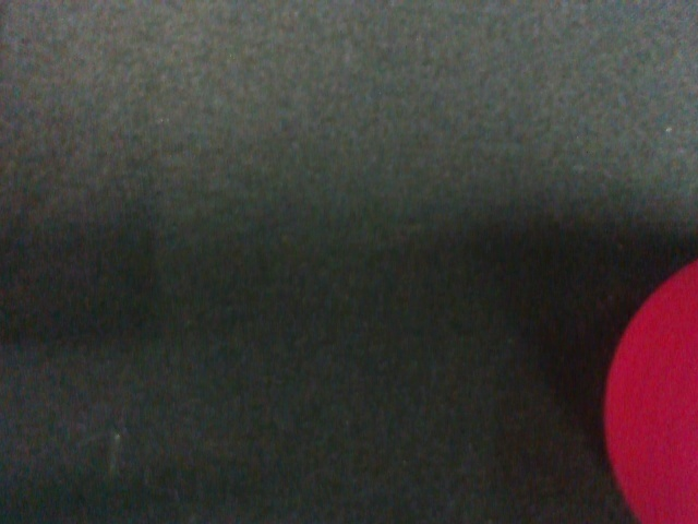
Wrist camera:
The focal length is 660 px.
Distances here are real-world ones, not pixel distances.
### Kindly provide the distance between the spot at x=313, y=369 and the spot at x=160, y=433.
1.1 inches

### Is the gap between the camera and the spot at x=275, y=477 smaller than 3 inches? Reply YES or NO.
NO

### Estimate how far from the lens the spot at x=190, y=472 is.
4.6 inches

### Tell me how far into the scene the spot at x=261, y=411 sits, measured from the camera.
4.6 inches

